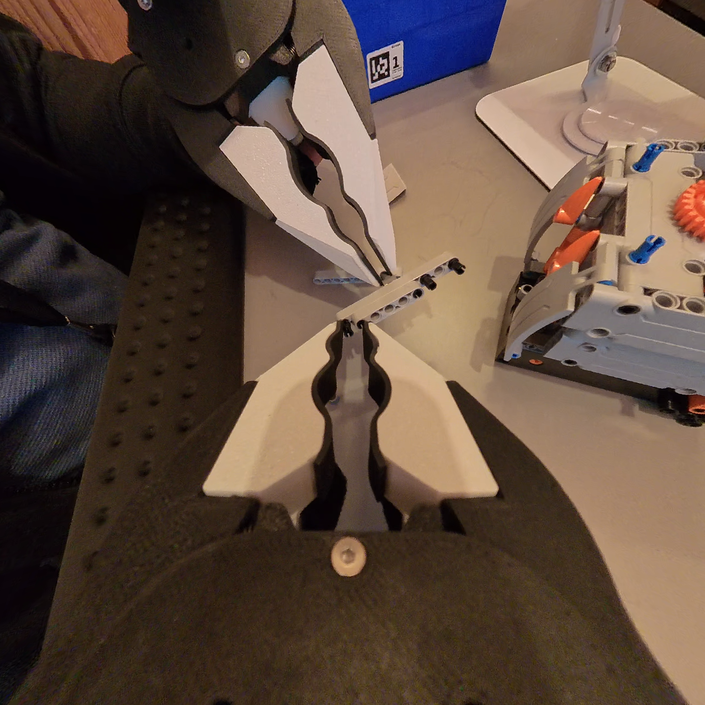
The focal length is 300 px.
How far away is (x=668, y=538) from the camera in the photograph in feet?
0.471

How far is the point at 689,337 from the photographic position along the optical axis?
10.0 cm

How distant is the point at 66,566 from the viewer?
0.159m

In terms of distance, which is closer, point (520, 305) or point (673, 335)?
point (673, 335)

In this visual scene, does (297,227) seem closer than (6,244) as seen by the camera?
Yes

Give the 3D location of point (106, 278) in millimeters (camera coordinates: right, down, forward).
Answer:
(-229, -69, 275)

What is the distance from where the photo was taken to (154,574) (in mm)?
50

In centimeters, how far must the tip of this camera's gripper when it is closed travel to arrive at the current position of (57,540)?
21.9

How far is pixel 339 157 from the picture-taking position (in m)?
0.140

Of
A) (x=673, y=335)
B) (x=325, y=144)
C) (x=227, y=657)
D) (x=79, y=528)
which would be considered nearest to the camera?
(x=227, y=657)

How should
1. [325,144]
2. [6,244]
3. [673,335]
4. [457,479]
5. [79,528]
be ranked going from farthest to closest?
[6,244], [79,528], [325,144], [673,335], [457,479]

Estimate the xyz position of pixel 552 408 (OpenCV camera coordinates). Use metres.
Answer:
(0.119, 0.033, 0.177)

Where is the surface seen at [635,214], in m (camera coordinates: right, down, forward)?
(0.106, -0.052, 0.111)

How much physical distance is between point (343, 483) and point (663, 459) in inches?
6.83

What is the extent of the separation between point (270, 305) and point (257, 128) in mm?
125

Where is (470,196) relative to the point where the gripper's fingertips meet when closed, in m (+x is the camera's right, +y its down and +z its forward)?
(0.103, -0.122, 0.108)

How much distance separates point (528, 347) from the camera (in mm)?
166

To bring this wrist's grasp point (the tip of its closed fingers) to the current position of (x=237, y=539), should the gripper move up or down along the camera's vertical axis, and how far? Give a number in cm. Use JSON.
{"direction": "down", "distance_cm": 4.7}

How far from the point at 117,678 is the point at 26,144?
0.398 m

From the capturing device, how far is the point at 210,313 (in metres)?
0.221

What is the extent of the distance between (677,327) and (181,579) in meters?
0.152

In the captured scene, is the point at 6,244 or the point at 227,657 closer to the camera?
the point at 227,657

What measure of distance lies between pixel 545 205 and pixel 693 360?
0.320 feet

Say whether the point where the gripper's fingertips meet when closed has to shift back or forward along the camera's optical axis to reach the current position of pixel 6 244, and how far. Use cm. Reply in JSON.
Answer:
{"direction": "forward", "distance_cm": 5.7}

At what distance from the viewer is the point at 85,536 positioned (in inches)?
6.48

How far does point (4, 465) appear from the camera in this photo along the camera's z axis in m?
0.182

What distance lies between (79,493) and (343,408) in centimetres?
16.5
